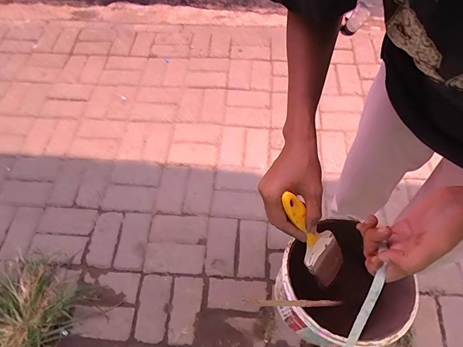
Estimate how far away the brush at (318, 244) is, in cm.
43.0
